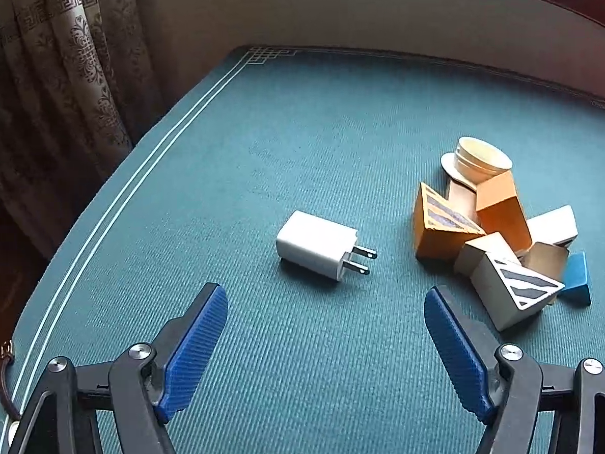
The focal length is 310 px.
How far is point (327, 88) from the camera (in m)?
0.371
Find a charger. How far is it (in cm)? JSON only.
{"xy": [322, 245], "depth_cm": 18.0}
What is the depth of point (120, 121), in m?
0.541
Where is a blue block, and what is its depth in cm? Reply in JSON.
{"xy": [577, 277], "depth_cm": 16.0}
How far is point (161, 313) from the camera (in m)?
0.170
